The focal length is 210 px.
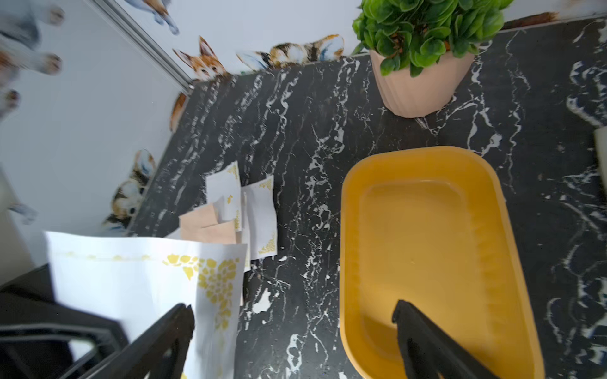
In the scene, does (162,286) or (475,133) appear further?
(475,133)

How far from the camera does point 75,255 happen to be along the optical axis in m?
0.11

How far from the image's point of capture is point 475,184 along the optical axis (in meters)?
0.25

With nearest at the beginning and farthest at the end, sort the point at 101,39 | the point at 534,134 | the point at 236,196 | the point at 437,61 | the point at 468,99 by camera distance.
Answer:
the point at 437,61, the point at 534,134, the point at 468,99, the point at 236,196, the point at 101,39

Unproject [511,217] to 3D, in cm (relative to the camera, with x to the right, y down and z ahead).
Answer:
(26.3, 2.9, 25.6)

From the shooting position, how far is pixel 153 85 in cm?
64.8

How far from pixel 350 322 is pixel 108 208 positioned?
685 millimetres

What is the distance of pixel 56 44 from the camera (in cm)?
47.4

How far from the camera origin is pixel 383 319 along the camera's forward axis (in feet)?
0.87

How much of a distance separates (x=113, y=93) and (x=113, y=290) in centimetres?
67.4

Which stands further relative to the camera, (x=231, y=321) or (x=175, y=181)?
(x=175, y=181)

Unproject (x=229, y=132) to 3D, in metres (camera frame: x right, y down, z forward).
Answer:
(-0.166, -0.143, 0.540)

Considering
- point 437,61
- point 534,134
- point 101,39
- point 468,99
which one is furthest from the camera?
point 101,39

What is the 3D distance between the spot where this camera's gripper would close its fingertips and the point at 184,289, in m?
0.05

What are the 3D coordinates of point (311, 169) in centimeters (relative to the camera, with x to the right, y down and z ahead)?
(3.2, -4.0, 39.9)

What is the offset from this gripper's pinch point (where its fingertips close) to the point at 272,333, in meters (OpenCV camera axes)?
(-0.035, 0.153, 0.233)

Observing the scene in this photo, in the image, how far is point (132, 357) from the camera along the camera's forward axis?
6.1 cm

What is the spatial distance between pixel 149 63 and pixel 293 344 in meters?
0.78

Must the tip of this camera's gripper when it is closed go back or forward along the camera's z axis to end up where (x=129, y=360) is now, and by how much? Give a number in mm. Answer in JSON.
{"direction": "back", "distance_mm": 35}

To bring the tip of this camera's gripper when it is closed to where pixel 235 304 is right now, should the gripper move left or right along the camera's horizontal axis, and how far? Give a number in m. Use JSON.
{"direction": "left", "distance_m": 0.031}

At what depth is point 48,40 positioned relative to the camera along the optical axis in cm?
46.4

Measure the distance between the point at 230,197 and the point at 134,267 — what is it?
34.6 centimetres

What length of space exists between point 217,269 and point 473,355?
0.29m

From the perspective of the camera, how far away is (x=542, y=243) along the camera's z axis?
9.36 inches

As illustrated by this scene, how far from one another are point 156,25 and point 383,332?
0.80 m

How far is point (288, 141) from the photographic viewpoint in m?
0.45
